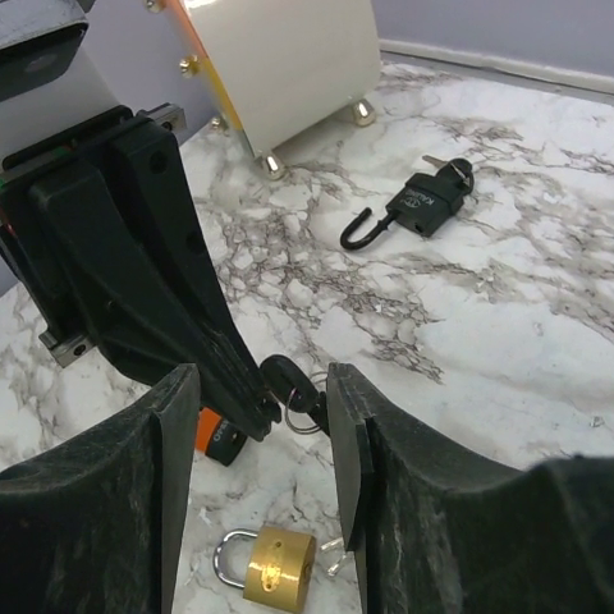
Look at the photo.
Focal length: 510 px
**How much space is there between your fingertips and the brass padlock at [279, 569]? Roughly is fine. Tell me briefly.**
About 23 cm from the brass padlock at [279, 569].

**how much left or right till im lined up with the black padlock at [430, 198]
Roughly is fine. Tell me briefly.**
Just about 14 cm to the right.

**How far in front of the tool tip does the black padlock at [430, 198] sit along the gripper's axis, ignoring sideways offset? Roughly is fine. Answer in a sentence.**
It's 29 cm.

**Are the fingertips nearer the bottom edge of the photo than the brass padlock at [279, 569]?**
No.

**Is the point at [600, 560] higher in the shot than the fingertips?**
No.

